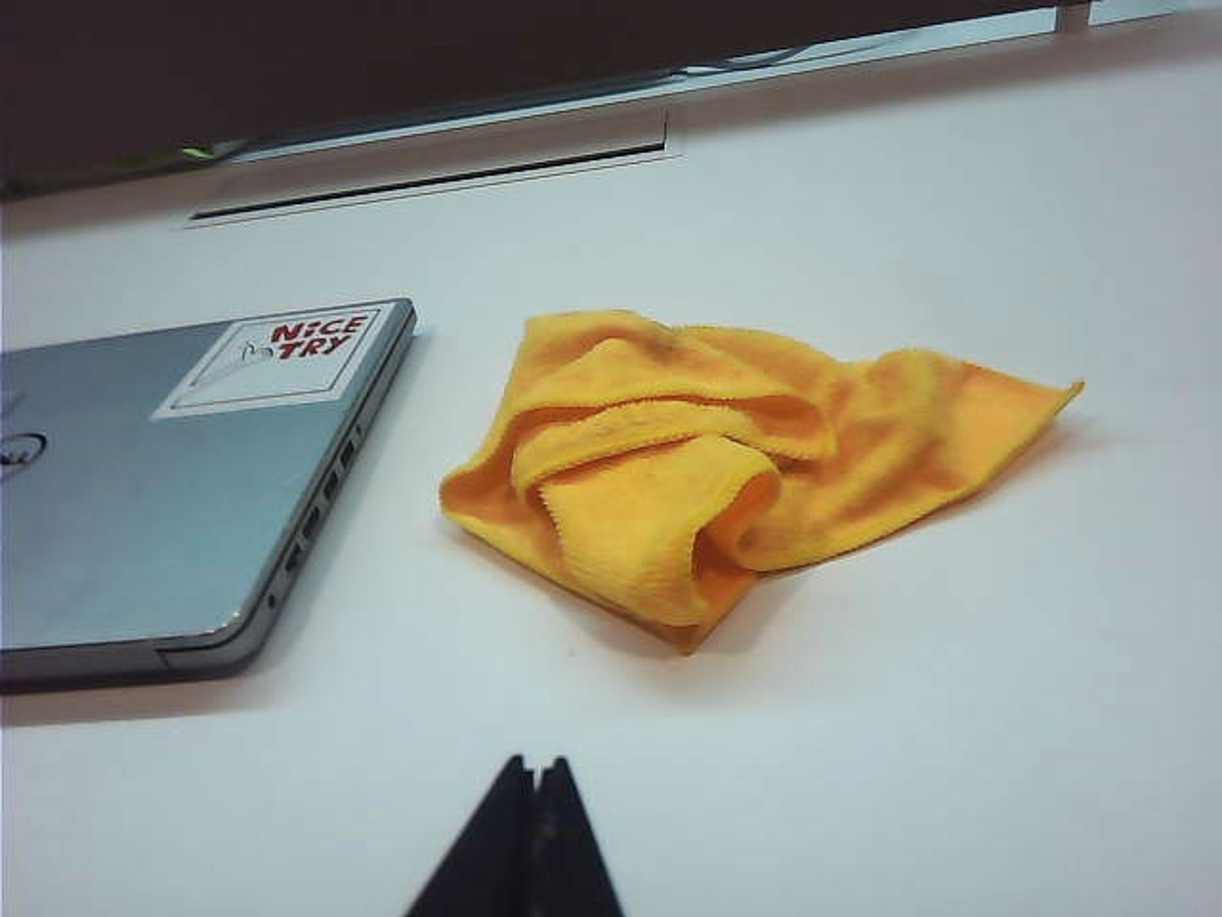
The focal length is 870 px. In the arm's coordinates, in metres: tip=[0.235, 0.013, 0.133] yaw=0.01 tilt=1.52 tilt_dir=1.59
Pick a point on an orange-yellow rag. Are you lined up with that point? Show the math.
Orange-yellow rag: pixel (707, 469)
Spot straight below the gripper: below the picture
Gap right in the picture ≈ 0.020 m
Gap up in the picture ≈ 0.162 m
Picture right, in the arm's axes = (cos(yaw), sin(yaw)) = (cos(0.01), sin(0.01)) = (1.000, 0.010)
Picture up, in the arm's axes = (-sin(yaw), cos(yaw)) = (-0.010, 1.000)
Move = gap right × picture right + gap up × picture up = 0.020 × (1.000, 0.010) + 0.162 × (-0.010, 1.000) = (0.018, 0.162) m
Goal = tip + move = (0.235, 0.013) + (0.018, 0.162) = (0.253, 0.175) m
Length of the move = √(0.018² + 0.162²) = 0.163 m
Lined up (within 0.02 m)? 0.163 ≥ 0.02, so no
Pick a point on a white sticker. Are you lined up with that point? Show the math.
White sticker: pixel (268, 360)
Spot straight below the gripper: below the picture
Gap right in the picture ≈ -0.186 m
Gap up in the picture ≈ 0.310 m
Picture right, in the arm's axes = (cos(yaw), sin(yaw)) = (cos(0.01), sin(0.01)) = (1.000, 0.010)
Picture up, in the arm's axes = (-sin(yaw), cos(yaw)) = (-0.010, 1.000)
Move = gap right × picture right + gap up × picture up = -0.186 × (1.000, 0.010) + 0.310 × (-0.010, 1.000) = (-0.189, 0.308) m
Goal = tip + move = (0.235, 0.013) + (-0.189, 0.308) = (0.046, 0.321) m
Length of the move = √((-0.189)² + 0.308²) = 0.361 m
Lined up (within 0.02 m)? 0.361 ≥ 0.02, so no
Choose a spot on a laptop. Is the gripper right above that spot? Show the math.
Laptop: pixel (172, 480)
Spot straight below the gripper: below the picture
Gap right in the picture ≈ -0.192 m
Gap up in the picture ≈ 0.217 m
Picture right, in the arm's axes = (cos(yaw), sin(yaw)) = (cos(0.01), sin(0.01)) = (1.000, 0.010)
Picture up, in the arm's axes = (-sin(yaw), cos(yaw)) = (-0.010, 1.000)
Move = gap right × picture right + gap up × picture up = -0.192 × (1.000, 0.010) + 0.217 × (-0.010, 1.000) = (-0.194, 0.215) m
Goal = tip + move = (0.235, 0.013) + (-0.194, 0.215) = (0.041, 0.228) m
Length of the move = √((-0.194)² + 0.215²) = 0.290 m
Lined up (within 0.02 m)? 0.290 ≥ 0.02, so no
